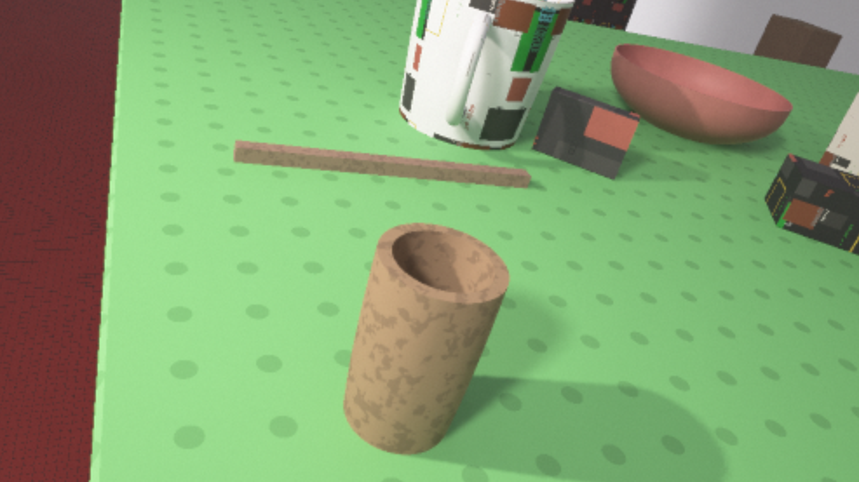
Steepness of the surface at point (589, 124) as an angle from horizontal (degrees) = 90°
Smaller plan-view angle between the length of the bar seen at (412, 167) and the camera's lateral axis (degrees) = 17°
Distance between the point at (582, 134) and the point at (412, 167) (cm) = 13.2 centimeters
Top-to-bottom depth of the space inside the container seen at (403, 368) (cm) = 5.3 centimeters
